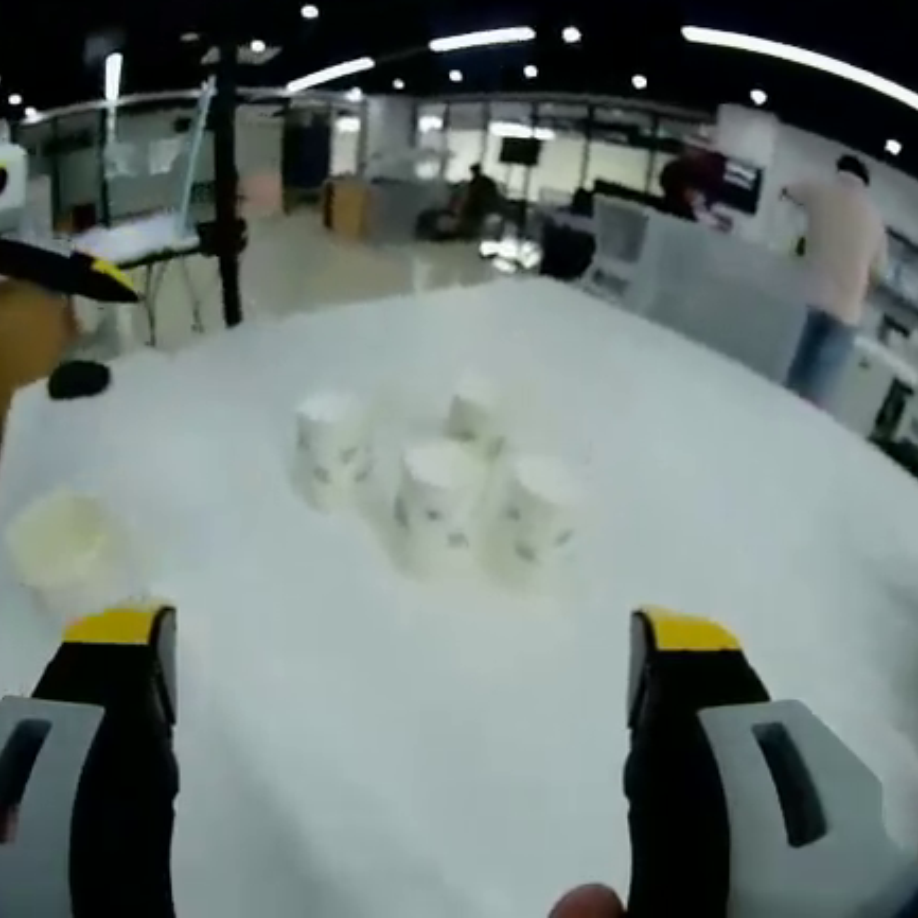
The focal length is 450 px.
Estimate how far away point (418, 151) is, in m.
4.83
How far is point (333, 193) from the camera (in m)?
4.70
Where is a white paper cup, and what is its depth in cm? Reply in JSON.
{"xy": [475, 403], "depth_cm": 36.0}
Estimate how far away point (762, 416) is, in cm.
57.0
